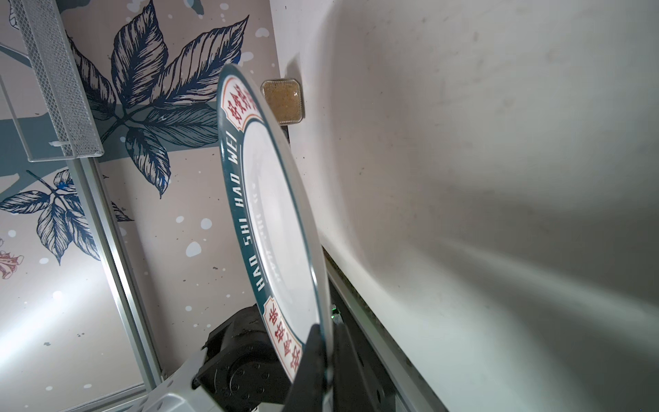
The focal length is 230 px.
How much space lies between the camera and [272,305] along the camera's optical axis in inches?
7.59

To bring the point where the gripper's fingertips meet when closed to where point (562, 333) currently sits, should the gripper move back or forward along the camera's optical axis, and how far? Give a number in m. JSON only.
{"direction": "back", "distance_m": 0.027}

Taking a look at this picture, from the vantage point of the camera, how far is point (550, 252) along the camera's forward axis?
2.61 inches

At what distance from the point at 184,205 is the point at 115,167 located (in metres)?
0.13

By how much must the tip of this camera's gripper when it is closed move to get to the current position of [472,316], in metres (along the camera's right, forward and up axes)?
(0.062, 0.004, 0.005)

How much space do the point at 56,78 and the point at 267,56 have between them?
0.34 meters

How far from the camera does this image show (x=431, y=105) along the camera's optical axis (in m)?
0.10

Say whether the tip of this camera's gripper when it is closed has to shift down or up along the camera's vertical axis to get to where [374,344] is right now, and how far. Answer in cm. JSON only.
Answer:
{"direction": "down", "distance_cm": 7.1}

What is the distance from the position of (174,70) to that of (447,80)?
1.734 feet

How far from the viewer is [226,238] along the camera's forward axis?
0.53m

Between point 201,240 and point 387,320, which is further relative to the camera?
point 201,240

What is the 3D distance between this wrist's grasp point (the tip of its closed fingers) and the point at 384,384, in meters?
0.14

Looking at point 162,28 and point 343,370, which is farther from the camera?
point 162,28

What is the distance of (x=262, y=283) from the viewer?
20.6cm

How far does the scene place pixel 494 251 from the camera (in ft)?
0.28

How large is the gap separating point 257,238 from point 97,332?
556mm

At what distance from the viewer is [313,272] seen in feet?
0.25

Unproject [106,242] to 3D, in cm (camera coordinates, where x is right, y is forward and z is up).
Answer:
(-41.6, 43.5, -6.8)

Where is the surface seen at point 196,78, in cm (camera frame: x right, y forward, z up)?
(-25.9, 45.6, 23.0)

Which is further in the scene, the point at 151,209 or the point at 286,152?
the point at 151,209

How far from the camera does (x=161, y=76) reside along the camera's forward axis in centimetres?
43.9

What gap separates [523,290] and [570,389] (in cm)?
2.7

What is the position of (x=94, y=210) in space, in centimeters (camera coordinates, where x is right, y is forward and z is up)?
(-42.2, 41.8, -1.2)

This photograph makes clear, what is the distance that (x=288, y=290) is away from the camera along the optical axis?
16.3 cm

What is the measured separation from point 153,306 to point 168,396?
374 millimetres

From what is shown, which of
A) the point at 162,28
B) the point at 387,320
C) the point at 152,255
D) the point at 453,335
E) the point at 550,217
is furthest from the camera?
the point at 152,255

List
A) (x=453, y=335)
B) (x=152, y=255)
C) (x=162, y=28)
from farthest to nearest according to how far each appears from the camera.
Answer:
(x=152, y=255) > (x=162, y=28) > (x=453, y=335)
